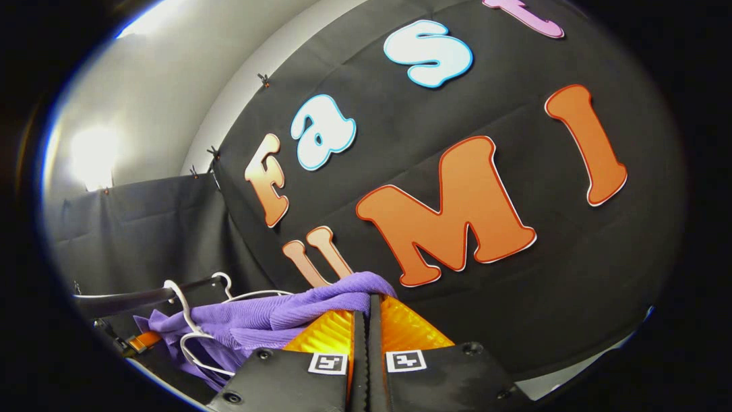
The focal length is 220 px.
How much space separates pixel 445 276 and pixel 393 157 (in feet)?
1.161

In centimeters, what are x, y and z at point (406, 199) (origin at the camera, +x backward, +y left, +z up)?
(-49.1, -9.3, 1.7)

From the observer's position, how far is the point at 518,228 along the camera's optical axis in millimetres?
387

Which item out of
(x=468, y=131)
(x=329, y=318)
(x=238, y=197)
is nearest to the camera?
(x=329, y=318)

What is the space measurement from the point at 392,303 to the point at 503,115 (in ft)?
1.525

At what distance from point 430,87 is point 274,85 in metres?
0.647

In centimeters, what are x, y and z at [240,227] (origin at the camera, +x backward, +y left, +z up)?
(-92.9, 61.7, -12.4)

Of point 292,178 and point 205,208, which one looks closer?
point 292,178

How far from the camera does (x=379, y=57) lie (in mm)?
466

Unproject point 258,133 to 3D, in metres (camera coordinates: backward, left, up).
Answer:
(-0.767, 0.444, 0.336)

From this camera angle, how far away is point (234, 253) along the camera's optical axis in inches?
39.07

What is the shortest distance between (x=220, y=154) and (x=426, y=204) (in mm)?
1070

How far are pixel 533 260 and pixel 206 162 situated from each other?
1.569 m

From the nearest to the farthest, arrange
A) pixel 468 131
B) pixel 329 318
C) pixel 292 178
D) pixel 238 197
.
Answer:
pixel 329 318
pixel 468 131
pixel 292 178
pixel 238 197

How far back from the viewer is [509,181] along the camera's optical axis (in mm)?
383

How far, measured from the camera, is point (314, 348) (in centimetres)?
7.5

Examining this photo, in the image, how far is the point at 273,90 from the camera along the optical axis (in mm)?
707

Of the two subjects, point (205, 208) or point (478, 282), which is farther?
point (205, 208)

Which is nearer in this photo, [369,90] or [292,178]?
[369,90]

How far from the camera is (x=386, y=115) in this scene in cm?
49.1

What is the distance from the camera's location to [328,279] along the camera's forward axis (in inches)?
26.81

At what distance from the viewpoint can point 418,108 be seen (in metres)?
0.448

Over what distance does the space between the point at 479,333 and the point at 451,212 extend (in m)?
0.437
